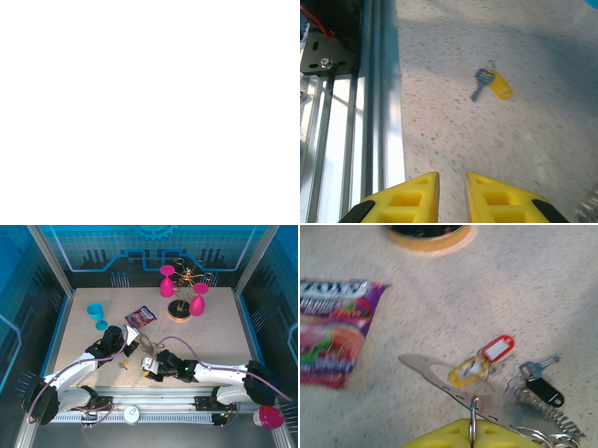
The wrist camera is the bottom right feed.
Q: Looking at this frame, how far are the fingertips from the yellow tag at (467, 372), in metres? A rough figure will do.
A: It measures 0.17 metres.
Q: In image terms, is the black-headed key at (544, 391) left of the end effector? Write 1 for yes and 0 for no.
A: 0
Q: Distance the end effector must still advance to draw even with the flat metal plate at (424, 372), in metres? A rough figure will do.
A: I'd say 0.15 metres.
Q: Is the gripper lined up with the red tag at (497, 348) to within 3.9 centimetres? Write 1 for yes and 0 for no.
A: 0
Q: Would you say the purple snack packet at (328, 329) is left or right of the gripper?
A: Left, that's it.
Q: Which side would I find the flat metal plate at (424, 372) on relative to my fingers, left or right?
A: The answer is left.
